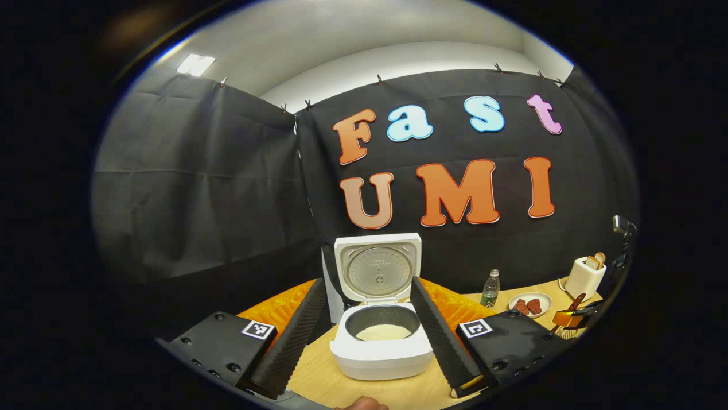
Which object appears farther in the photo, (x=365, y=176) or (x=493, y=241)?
(x=365, y=176)

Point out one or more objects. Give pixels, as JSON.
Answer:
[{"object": "white rice cooker", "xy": [381, 347]}]

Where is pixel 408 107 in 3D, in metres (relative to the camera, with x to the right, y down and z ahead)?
(0.231, -0.573, 0.804)

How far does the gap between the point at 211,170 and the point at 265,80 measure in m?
1.572

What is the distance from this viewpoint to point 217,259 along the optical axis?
48.0cm

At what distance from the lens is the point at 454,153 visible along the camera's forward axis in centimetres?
70.7

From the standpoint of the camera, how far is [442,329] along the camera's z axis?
0.069m

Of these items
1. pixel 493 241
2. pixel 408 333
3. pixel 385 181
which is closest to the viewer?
pixel 408 333

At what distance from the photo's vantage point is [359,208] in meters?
0.990

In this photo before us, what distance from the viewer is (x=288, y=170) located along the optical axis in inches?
39.79

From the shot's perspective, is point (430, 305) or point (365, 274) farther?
point (365, 274)

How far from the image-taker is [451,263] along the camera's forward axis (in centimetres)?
73.6

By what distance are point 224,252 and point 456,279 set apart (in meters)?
0.996

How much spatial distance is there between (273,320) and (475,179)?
0.806 meters

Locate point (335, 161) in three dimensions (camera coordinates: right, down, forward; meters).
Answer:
(-0.169, -0.294, 1.047)

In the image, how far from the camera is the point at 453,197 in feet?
2.349

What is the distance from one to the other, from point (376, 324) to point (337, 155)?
973mm

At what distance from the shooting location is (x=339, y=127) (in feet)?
3.338
